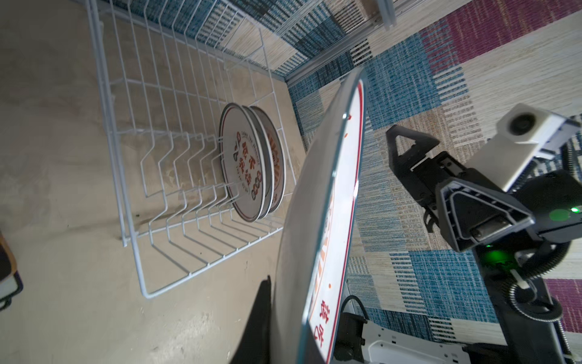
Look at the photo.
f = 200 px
Pixel (91, 211) is how far from the camera? Reply in plain English.
In camera coordinates, pixel (91, 211) has a depth of 271 mm.
Pixel (369, 255) is how far from the camera? Reply in plain English.
In camera coordinates, pixel (369, 255) has a depth of 766 mm.
Pixel (507, 21) is how far from the camera? Reply in plain English.
In camera coordinates, pixel (507, 21) has a depth of 497 mm.
